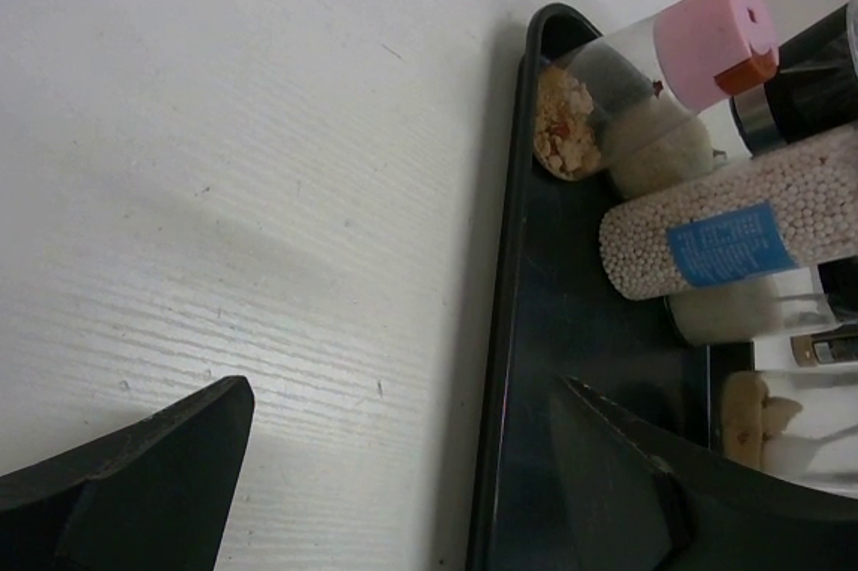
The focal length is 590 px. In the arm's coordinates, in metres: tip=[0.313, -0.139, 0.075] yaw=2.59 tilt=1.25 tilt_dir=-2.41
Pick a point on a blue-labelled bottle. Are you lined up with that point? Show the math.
Blue-labelled bottle: at (754, 235)
Spot straight below the gripper: (278, 412)
Error right in the image ~ 0.194 m
Error up in the image ~ 0.089 m
Image right, in the arm's axes = (cos(yaw), sin(yaw)) = (cos(2.59), sin(2.59)) = (-0.852, 0.524)
Image up, in the arm's axes = (-sin(yaw), cos(yaw)) = (-0.524, -0.852)
Move = error right * image right + error up * image up = 0.194 * (-0.852, 0.524) + 0.089 * (-0.524, -0.852) = (-0.212, 0.026) m
New position = tip + move = (0.313, -0.139) + (-0.212, 0.026) = (0.101, -0.113) m
Distance to move = sqrt((-0.212)**2 + 0.026**2) = 0.214 m
Lined up (within 0.02 m)? 0.214 >= 0.02, so no
